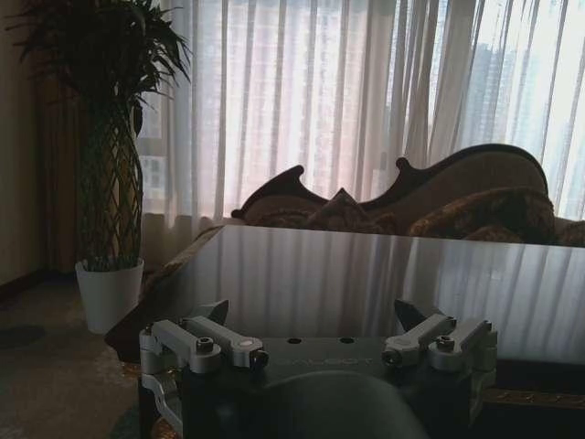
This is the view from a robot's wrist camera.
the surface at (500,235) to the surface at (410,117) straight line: 1.2 m
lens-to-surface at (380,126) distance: 2.4 m
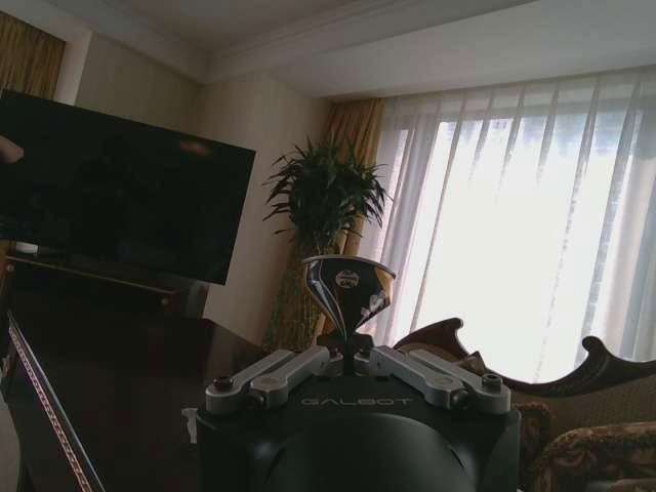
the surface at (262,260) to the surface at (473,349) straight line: 1.7 m
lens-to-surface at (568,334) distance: 2.1 m
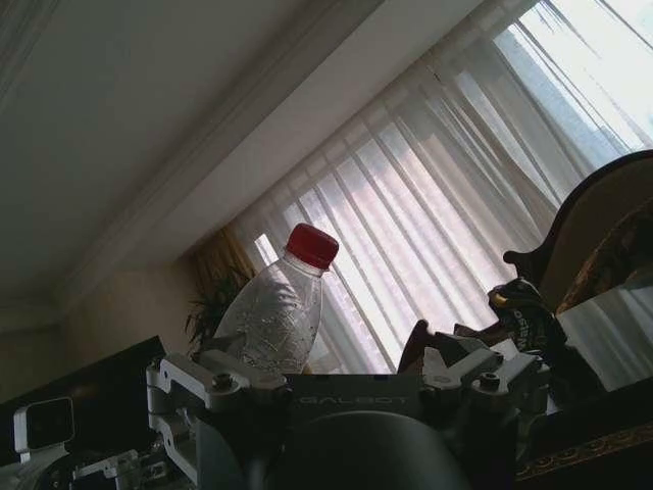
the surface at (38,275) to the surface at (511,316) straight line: 3.3 m
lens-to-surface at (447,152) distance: 2.6 m
